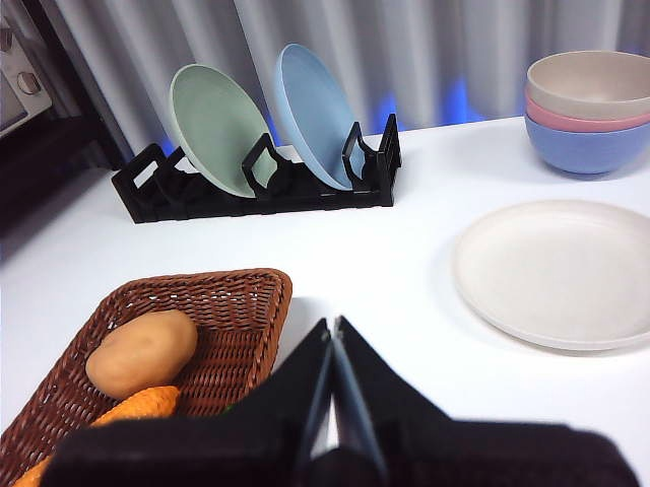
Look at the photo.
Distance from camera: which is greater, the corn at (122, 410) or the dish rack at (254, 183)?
That's the dish rack.
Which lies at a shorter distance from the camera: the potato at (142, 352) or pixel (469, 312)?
The potato at (142, 352) is closer to the camera.
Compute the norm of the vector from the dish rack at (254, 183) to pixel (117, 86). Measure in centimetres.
Approximately 39.6 cm.
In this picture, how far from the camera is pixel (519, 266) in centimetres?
It's 46.2 cm away.
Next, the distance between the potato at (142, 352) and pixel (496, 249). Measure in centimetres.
Around 35.5 cm, point to point.
